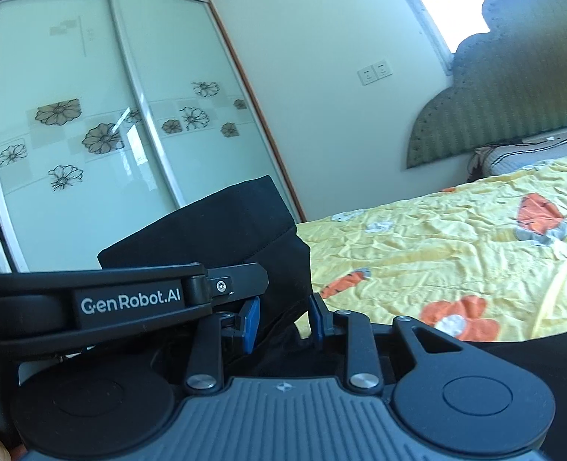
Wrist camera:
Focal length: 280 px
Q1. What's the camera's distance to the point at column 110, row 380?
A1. Somewhere near 0.049 meters.

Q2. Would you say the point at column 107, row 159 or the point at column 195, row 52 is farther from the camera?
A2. The point at column 195, row 52 is further.

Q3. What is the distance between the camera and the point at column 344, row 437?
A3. Roughly 0.039 meters from the viewpoint.

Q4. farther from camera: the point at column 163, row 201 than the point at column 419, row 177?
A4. Nope.

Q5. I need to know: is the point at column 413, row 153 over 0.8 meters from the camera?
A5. Yep.

